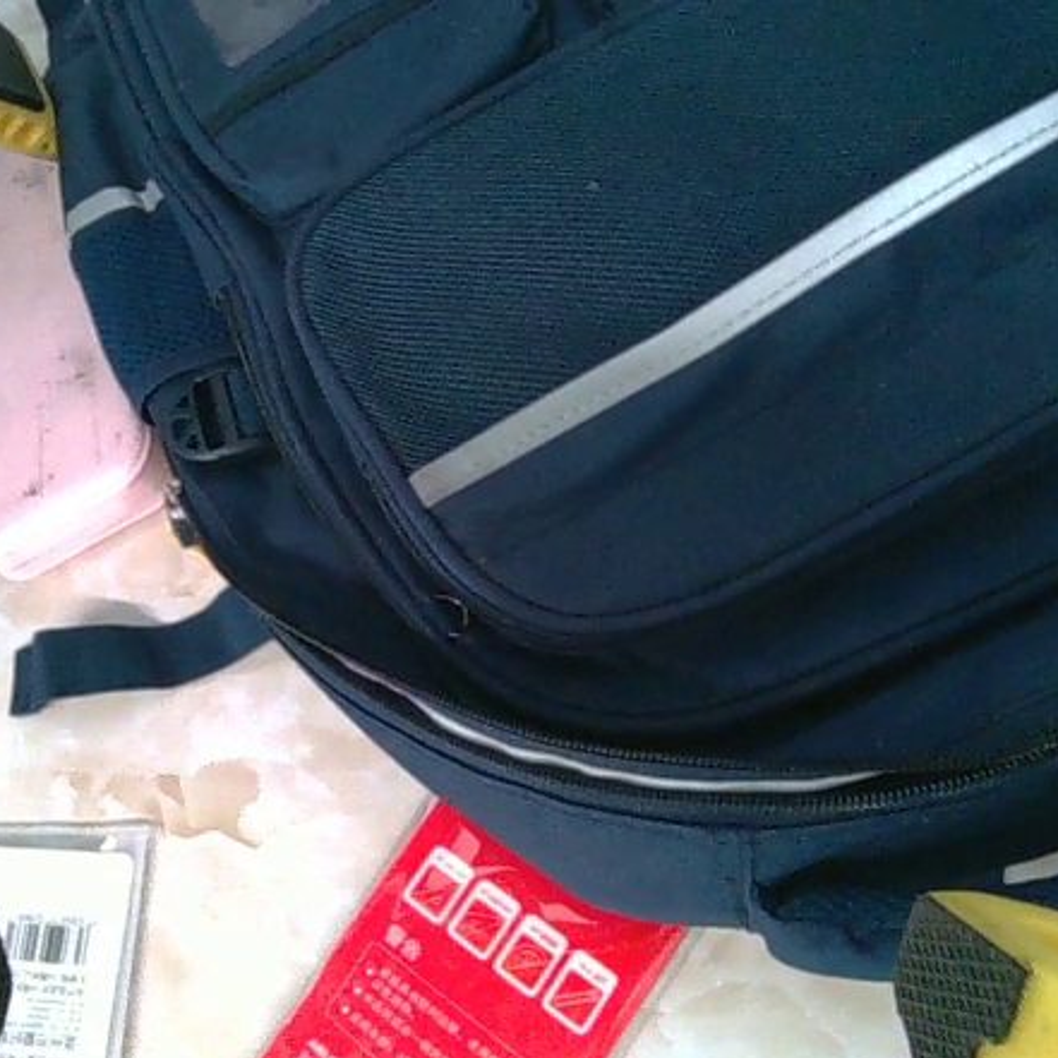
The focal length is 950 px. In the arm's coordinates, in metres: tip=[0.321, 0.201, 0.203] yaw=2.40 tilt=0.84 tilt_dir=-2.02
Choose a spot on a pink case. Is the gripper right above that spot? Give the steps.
Pink case: pixel (51, 466)
Where the gripper would land: (658, 930)
Offset right in the image: about -0.201 m
Offset up in the image: about 0.160 m
Image right, in the arm's axes = (cos(yaw), sin(yaw)) = (cos(2.40), sin(2.40)) = (-0.737, 0.675)
Image up, in the arm's axes = (-sin(yaw), cos(yaw)) = (-0.675, -0.737)
Move = offset right * image right + offset up * image up = -0.201 * (-0.737, 0.675) + 0.160 * (-0.675, -0.737) = (0.040, -0.254) m
New position = tip + move = (0.321, 0.201) + (0.040, -0.254) = (0.361, -0.053) m
Distance to move = sqrt(0.040^2 + (-0.254)^2) = 0.257 m
Lined up (within 0.02 m)? 0.257 >= 0.02, so no
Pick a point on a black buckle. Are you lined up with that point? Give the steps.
Black buckle: pixel (212, 421)
Where the gripper would land: (658, 930)
Offset right in the image: about -0.118 m
Offset up in the image: about 0.150 m
Image right, in the arm's axes = (cos(yaw), sin(yaw)) = (cos(2.40), sin(2.40)) = (-0.737, 0.675)
Image up, in the arm's axes = (-sin(yaw), cos(yaw)) = (-0.675, -0.737)
Move = offset right * image right + offset up * image up = -0.118 * (-0.737, 0.675) + 0.150 * (-0.675, -0.737) = (-0.014, -0.190) m
New position = tip + move = (0.321, 0.201) + (-0.014, -0.190) = (0.307, 0.011) m
Distance to move = sqrt((-0.014)^2 + (-0.190)^2) = 0.191 m
Lined up (within 0.02 m)? 0.191 >= 0.02, so no
